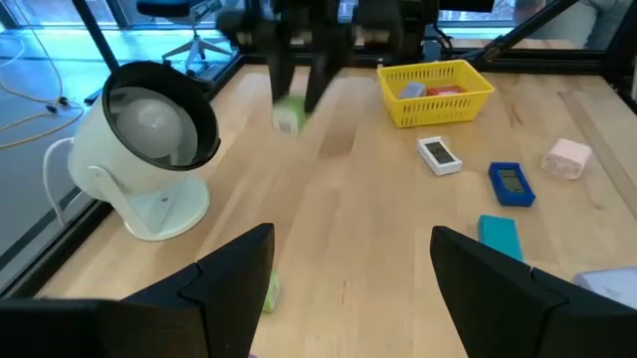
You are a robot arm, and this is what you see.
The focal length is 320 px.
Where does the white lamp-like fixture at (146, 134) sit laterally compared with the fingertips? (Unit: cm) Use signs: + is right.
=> -17.3
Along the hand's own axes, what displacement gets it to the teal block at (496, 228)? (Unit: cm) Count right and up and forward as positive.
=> 17.3, -10.5, 20.4
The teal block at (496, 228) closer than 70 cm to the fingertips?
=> yes
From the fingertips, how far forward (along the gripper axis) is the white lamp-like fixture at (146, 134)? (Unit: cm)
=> 19.7
